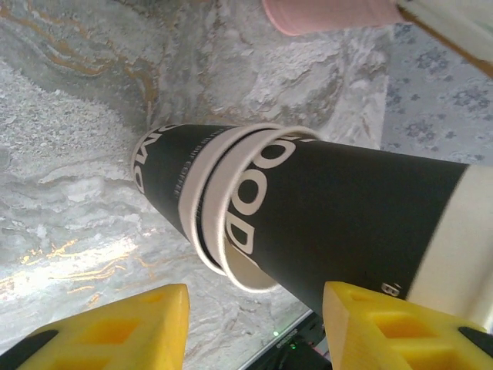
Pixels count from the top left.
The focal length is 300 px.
Operator: Sorting by position in the frame with the lowest in the image listed first, which of the black cup at 339,208 or the pink cup at 331,15 comes first?
Robot: The black cup
Operator: If a perception system reported the pink cup at 331,15's side relative to the gripper in the camera view with left and right swapped by a bug, which side would it report, right or left?
Robot: Left
Operator: Scanning the photo from top to bottom, which of the pink cup at 331,15 or the black cup at 339,208 would you reach first?
Robot: The pink cup
Operator: In a selfie-style mirrored version of this photo, is the black cup at 339,208 on the left side?
Robot: Yes
Operator: Tapping the black cup at 339,208 on its right edge sends it which way, away from the centre or toward the centre of the image?
Robot: Toward the centre
